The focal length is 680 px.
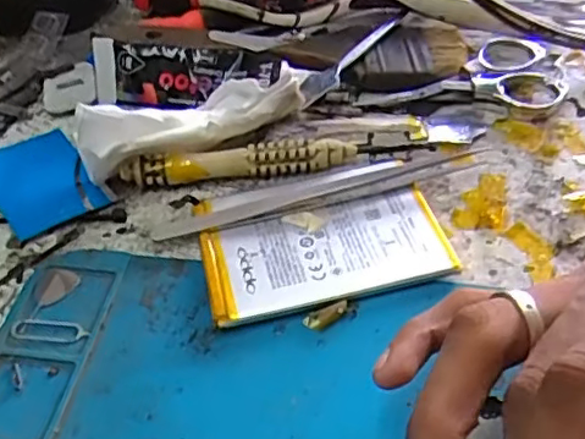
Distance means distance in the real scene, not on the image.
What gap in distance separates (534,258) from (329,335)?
81mm

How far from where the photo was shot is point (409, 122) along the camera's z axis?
296 millimetres

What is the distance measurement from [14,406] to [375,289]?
0.395 ft

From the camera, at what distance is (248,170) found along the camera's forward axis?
27.6cm

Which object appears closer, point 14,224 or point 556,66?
point 14,224

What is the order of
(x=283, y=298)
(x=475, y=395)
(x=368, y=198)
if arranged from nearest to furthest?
(x=475, y=395) < (x=283, y=298) < (x=368, y=198)

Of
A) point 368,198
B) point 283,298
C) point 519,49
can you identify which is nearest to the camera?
point 283,298

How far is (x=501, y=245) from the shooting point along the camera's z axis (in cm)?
24.8

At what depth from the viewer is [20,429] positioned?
0.682ft

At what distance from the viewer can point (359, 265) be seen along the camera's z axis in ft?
0.783

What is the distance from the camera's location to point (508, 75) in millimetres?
307

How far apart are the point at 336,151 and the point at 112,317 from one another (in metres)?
0.108

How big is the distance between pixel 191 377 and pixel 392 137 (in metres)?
0.131

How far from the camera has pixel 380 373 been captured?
18.7cm

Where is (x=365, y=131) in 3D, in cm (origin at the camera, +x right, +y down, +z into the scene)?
(3.2, -3.8, 29.2)

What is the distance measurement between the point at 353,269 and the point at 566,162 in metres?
0.108

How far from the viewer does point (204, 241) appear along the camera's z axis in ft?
0.829

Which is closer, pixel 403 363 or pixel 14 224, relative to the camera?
pixel 403 363

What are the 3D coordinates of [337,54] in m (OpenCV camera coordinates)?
(0.022, -0.079, 0.328)

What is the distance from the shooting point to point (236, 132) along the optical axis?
10.96 inches

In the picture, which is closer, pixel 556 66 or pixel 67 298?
pixel 67 298

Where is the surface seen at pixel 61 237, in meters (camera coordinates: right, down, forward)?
(-0.088, 0.007, 0.264)

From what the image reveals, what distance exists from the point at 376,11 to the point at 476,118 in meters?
0.083
